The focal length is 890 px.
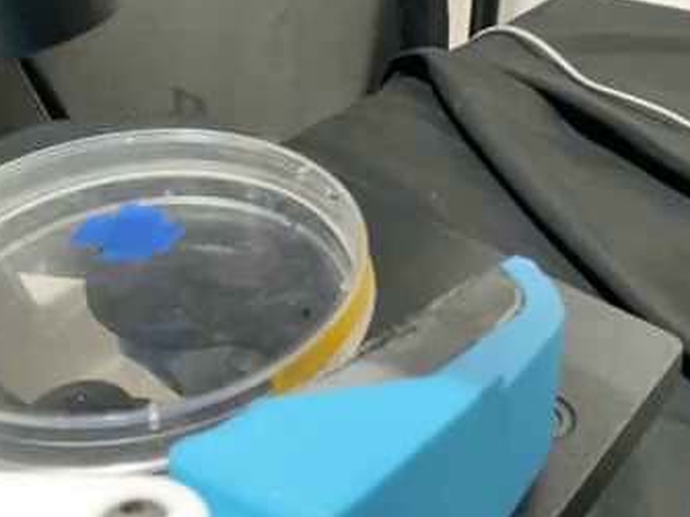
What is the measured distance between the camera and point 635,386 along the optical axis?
178mm

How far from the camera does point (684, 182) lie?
0.53 m

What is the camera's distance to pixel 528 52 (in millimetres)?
702

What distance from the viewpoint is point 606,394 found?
0.577ft

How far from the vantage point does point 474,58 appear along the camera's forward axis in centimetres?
69.6

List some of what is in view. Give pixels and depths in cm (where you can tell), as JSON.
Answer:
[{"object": "clear round petri dish", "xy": [219, 153]}, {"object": "dark microscope stage", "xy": [612, 365], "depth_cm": 18.2}]

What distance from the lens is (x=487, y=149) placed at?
579 mm

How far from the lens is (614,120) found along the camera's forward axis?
22.99 inches

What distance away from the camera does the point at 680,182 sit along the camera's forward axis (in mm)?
529
